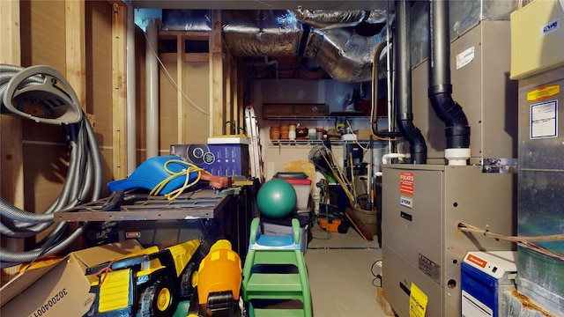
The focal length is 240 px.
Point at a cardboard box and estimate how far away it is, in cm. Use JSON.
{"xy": [216, 158], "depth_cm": 187.2}
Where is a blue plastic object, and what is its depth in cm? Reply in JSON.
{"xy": [154, 175], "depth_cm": 131.4}
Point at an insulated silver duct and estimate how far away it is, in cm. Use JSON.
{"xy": [293, 33], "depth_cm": 211.6}
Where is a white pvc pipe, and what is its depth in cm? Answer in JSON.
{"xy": [131, 93], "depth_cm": 169.8}
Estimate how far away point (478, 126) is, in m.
1.160
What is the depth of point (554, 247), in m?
0.872
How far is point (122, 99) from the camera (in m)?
1.650
